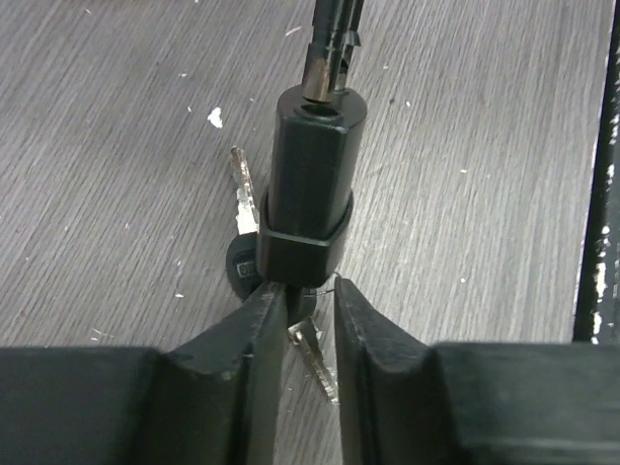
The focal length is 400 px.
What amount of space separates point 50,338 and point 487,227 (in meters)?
0.194

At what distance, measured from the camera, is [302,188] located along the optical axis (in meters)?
0.103

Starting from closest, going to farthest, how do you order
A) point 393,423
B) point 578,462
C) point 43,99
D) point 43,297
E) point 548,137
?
point 578,462, point 393,423, point 43,297, point 43,99, point 548,137

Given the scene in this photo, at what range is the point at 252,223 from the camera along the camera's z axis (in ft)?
0.568

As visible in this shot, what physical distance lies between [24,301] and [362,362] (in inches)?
5.64

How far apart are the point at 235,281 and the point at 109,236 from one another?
0.057 metres

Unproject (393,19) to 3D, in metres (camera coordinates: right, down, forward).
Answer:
(0.046, -0.117, 0.218)

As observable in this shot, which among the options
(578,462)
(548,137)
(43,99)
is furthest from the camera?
(548,137)

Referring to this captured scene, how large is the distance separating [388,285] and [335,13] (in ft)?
0.380

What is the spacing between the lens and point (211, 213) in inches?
6.80

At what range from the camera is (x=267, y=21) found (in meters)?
0.205

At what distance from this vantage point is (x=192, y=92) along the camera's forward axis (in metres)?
0.187

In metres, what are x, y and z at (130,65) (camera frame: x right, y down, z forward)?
(-0.084, -0.078, 0.186)

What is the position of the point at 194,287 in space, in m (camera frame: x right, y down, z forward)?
(-0.047, 0.022, 0.163)

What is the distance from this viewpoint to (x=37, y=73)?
17.9 centimetres

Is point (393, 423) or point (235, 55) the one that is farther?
point (235, 55)

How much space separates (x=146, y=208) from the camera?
16.9cm

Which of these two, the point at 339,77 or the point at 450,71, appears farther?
the point at 450,71

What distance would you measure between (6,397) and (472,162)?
8.06 inches

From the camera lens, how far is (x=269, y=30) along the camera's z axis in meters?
0.204

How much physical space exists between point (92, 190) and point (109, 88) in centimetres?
5.0

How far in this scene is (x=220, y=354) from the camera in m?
0.075

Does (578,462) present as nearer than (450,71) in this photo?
Yes
